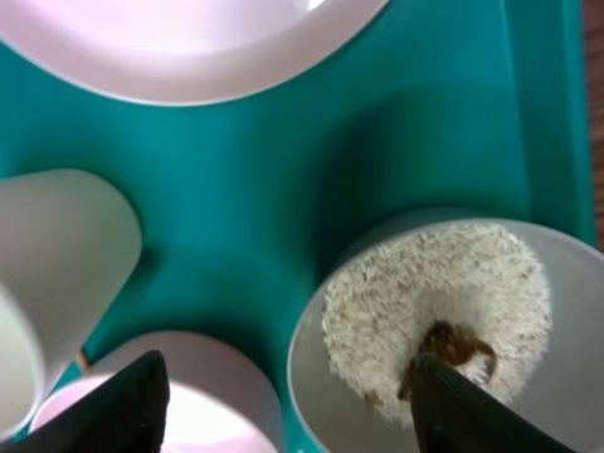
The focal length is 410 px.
in the picture how much farther away the spot at 439,230 is than the spot at 154,402
Report lengths in millimetres. Answer in JSON.
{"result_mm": 80}
the camera and the spot at 451,159 more than 300 mm apart? Answer in JSON.
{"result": false}
I want to know how far the spot at 451,159 is from the spot at 242,218. Report lengths in millimetres. Answer in JSON.
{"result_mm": 87}
Estimate how far from the lens the spot at 590,132 is. Report lengths in millimetres. Answer in JSON.
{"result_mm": 146}
what depth is the spot at 364,55 at
Report lengths in millimetres. Answer in JSON.
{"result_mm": 146}
Depth estimate for the spot at 242,218, please. Report lengths in millimetres. Answer in JSON.
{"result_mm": 174}
